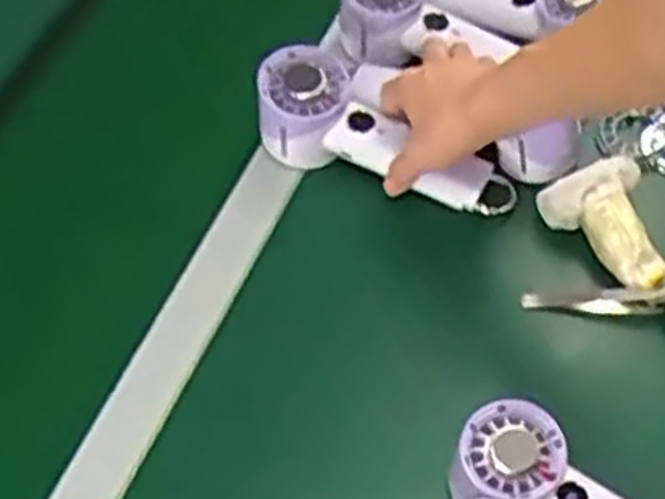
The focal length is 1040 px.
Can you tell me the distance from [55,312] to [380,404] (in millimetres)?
1099

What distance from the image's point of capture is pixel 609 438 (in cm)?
78.6

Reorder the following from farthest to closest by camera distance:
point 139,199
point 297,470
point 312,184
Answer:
point 139,199
point 312,184
point 297,470

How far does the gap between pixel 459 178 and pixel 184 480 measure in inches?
11.50

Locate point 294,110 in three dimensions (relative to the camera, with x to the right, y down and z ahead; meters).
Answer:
(-0.024, -0.099, 0.791)

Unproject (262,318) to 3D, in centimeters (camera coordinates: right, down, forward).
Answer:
(-4.8, 5.0, 75.4)

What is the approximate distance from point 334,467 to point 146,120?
35.57 inches

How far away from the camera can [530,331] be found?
0.763 metres

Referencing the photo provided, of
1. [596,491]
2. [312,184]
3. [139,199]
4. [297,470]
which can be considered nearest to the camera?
[596,491]

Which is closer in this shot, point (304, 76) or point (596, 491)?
point (596, 491)

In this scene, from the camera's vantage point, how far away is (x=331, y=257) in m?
0.787

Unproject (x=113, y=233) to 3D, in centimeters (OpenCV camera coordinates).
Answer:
(-33.5, -2.0, 173.2)

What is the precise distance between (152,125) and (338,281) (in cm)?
86.5

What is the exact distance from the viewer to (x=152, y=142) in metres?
1.618

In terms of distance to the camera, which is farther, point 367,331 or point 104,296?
point 104,296

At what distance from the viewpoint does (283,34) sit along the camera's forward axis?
68.67 inches

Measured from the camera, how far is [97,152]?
61.10 inches

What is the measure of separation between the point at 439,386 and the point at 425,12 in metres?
0.305

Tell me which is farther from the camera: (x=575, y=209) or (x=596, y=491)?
(x=575, y=209)

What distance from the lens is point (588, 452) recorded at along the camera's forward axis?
31.12 inches

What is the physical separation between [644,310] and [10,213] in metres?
1.005

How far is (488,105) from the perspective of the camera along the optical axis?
0.629m

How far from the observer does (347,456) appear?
2.496 feet
